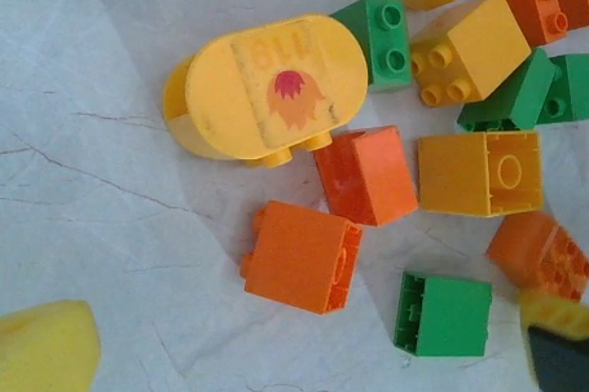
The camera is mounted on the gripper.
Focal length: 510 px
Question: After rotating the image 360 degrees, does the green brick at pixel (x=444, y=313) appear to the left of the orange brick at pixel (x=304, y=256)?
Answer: No

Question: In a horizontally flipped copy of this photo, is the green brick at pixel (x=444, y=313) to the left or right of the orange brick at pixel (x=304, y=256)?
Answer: Left

